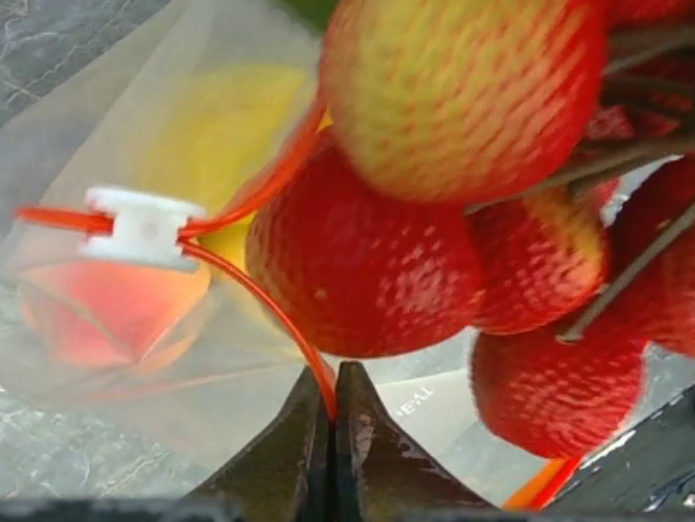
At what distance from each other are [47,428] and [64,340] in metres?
0.044

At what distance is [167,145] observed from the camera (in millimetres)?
326

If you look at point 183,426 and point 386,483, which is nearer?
point 386,483

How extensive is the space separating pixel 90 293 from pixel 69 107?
0.087m

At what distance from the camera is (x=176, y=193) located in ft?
1.074

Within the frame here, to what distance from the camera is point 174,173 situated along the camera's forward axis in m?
0.327

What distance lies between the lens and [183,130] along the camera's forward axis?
328 mm

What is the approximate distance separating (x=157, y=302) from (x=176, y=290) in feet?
0.036

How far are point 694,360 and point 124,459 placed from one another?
377 millimetres

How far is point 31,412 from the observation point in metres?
0.321

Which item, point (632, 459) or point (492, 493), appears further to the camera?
point (632, 459)

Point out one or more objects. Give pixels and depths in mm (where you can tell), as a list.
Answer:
- strawberries (473, 198)
- bag (42, 198): 309 mm
- white slider (141, 223)

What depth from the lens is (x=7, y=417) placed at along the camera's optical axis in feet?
1.041

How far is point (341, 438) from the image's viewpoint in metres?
0.098

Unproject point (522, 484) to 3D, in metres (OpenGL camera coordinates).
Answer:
(0.112, -0.143, -0.425)

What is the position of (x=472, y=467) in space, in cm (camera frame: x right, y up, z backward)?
(7.7, -12.7, -41.1)

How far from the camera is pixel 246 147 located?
336mm

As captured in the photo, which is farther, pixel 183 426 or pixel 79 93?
pixel 183 426
